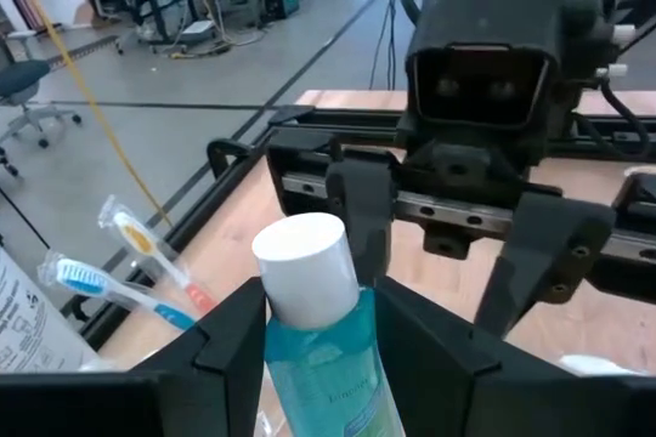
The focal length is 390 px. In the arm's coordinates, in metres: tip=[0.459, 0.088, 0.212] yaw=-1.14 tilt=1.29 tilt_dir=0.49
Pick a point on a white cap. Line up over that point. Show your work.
White cap: pixel (299, 247)
Where the gripper would land: (318, 290)
Gap right in the picture ≈ -0.001 m
Gap up in the picture ≈ -0.010 m (measured in the arm's xy plane; from this camera angle, the point appears above the landing spot)
Picture right, in the arm's axes = (cos(yaw), sin(yaw)) = (cos(-1.14), sin(-1.14)) = (0.418, -0.909)
Picture up, in the arm's axes = (-sin(yaw), cos(yaw)) = (0.909, 0.418)
Move = gap right × picture right + gap up × picture up = -0.001 × (0.418, -0.909) + (-0.010) × (0.909, 0.418) = (-0.010, -0.003) m
Goal = tip + move = (0.459, 0.088) + (-0.010, -0.003) = (0.449, 0.085) m
Distance to move = √((-0.010)² + (-0.003)²) = 0.010 m
Lined up before the move (within 0.02 m)? 0.010 < 0.02, so yes
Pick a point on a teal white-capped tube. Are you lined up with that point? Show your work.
Teal white-capped tube: pixel (323, 363)
Where the gripper would land: (318, 290)
Gap right in the picture ≈ -0.001 m
Gap up in the picture ≈ -0.023 m
Picture right, in the arm's axes = (cos(yaw), sin(yaw)) = (cos(-1.14), sin(-1.14)) = (0.418, -0.909)
Picture up, in the arm's axes = (-sin(yaw), cos(yaw)) = (0.909, 0.418)
Move = gap right × picture right + gap up × picture up = -0.001 × (0.418, -0.909) + (-0.023) × (0.909, 0.418) = (-0.021, -0.009) m
Goal = tip + move = (0.459, 0.088) + (-0.021, -0.009) = (0.438, 0.079) m
Distance to move = √((-0.021)² + (-0.009)²) = 0.023 m
Lined up (within 0.02 m)? 0.023 ≥ 0.02, so no
